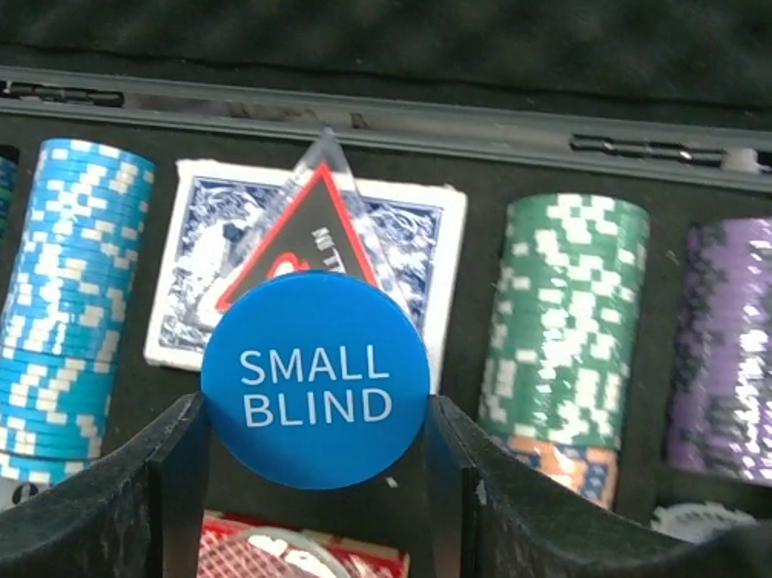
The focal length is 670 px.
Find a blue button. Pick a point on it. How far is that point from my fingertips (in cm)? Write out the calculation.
Where the fingertips would meet: at (320, 410), depth ≈ 14.9 cm
Blue button: at (315, 368), depth ≈ 14.3 cm
Ahead = object depth - fingertip depth = 14.3 - 14.9 = -0.6 cm
Right of the fingertips ≈ -0.1 cm
Down from the fingertips ≈ -1.0 cm
Total distance = √(ahead² + right² + down²) = √((-0.6)² + (-0.1)² + (-1.0)²) = 1.2 cm
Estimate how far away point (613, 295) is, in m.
0.176
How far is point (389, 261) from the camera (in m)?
0.189
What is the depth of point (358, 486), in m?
0.197
